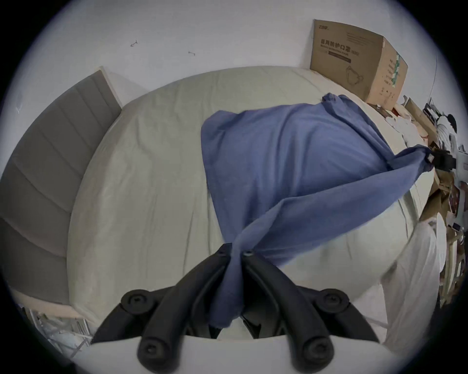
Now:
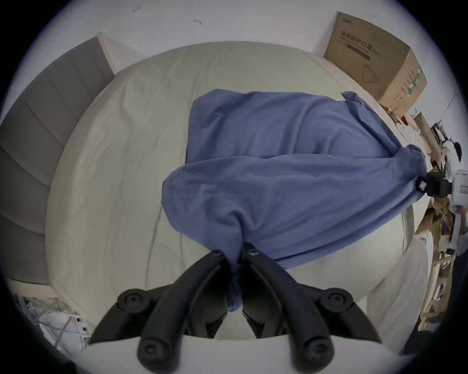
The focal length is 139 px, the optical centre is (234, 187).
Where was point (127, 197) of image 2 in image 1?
[158, 217]
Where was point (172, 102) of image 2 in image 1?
[185, 134]
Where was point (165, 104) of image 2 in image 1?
[179, 136]
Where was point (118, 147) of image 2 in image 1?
[142, 175]
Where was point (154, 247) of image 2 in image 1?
[187, 256]
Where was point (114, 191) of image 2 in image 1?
[145, 214]
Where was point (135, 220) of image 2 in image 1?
[168, 235]
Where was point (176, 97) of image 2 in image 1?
[187, 129]
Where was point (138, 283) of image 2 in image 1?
hidden
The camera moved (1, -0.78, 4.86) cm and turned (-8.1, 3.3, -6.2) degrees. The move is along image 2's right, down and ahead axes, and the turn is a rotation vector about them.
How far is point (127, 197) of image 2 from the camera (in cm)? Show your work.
Same point in image 1: (158, 217)
Lens distortion: too large to triangulate
Depth ≈ 17.1 cm
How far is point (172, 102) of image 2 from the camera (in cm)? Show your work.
Same point in image 1: (185, 134)
Lens distortion: too large to triangulate
Depth ≈ 24.7 cm
